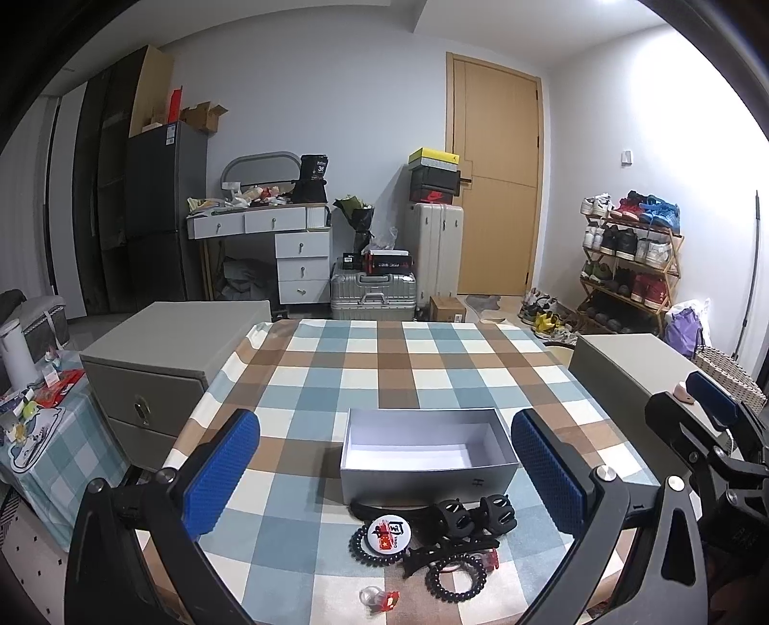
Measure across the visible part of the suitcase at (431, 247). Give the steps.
True size ≈ 63.9 cm
Edge pixels: (427, 304), (435, 203)
Size in pixels = sqrt((435 - 427)^2 + (304 - 203)^2) = 101 px
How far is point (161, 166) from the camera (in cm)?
129.5
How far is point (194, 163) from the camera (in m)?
1.562
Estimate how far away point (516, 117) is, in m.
1.863
